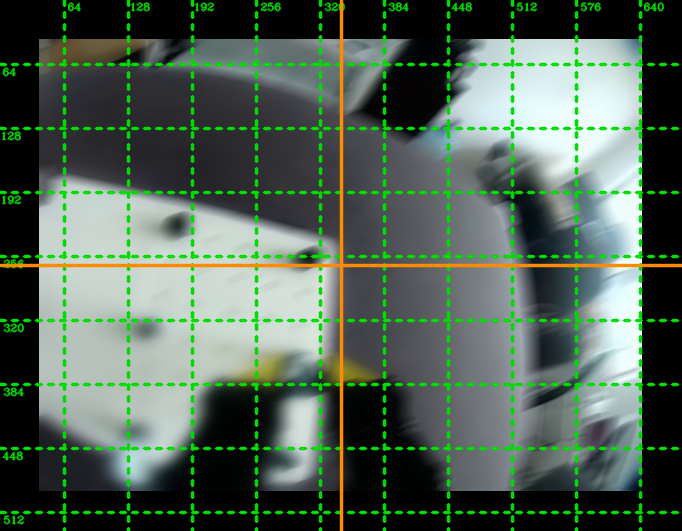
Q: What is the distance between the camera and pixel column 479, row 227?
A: About 12.2 in
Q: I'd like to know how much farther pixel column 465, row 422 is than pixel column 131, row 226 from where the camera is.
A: About 3.1 in
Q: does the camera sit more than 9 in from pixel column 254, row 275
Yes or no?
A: No
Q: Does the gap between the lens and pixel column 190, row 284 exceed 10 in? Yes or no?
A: No
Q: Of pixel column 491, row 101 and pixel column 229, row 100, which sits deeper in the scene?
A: Pixel column 491, row 101
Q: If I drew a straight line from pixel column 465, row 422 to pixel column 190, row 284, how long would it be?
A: About 10.2 in
